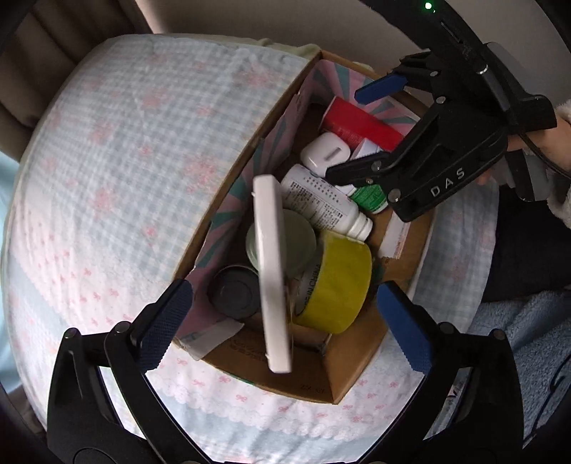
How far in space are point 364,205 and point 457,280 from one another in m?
0.213

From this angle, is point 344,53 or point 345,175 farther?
point 344,53

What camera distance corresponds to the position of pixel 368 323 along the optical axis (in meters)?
0.175

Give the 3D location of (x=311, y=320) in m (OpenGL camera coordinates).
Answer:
(0.022, -0.086, -0.172)

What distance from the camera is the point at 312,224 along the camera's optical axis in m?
0.223

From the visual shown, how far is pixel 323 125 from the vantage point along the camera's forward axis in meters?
0.250

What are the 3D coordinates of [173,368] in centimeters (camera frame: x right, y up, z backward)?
(-15.2, -20.4, -21.9)

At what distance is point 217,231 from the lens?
0.598 feet

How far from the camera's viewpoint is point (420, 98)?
42.5 cm

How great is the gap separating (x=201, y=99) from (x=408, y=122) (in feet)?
0.909

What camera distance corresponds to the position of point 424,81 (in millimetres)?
123

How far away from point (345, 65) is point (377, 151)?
0.333ft

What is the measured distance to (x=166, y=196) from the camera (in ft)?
0.808

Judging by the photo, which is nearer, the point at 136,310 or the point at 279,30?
the point at 136,310

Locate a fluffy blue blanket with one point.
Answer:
[518, 339]

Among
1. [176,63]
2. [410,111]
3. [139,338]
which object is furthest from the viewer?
[176,63]

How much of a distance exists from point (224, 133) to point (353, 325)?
27.2cm

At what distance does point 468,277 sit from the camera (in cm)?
25.7
